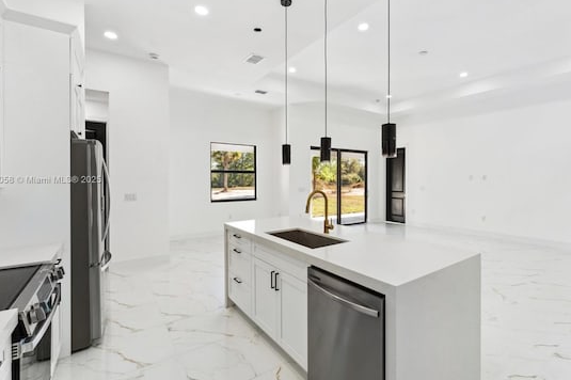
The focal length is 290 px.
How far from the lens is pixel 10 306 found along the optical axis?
1521 mm

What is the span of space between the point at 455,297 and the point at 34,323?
205 centimetres

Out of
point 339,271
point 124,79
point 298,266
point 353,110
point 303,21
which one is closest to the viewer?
point 339,271

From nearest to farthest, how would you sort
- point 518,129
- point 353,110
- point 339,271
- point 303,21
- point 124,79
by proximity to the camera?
point 339,271 → point 303,21 → point 124,79 → point 518,129 → point 353,110

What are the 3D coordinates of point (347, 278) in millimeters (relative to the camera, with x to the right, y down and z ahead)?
(341, 476, 1589)

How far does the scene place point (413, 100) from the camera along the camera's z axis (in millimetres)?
7024

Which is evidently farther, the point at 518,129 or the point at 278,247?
the point at 518,129

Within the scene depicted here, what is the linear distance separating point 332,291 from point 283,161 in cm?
208

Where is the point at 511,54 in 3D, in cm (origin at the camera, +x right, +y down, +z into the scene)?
(364, -217, 439)

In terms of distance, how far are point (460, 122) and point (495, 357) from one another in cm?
606

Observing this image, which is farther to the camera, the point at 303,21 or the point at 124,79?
the point at 124,79

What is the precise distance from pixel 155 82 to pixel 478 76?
5.87 metres

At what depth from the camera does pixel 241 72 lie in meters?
4.93

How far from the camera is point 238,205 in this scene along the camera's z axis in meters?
7.17

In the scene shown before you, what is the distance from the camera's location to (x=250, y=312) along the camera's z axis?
2.69m

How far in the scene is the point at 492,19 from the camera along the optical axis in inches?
134

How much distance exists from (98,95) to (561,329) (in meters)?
6.18

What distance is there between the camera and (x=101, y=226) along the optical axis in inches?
105

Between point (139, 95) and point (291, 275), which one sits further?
point (139, 95)

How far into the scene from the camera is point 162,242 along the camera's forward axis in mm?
4916

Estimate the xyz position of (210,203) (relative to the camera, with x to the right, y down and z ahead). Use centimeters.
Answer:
(-167, 29, 683)

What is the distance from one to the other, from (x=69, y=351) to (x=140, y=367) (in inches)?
25.2

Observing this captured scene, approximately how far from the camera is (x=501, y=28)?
11.8ft
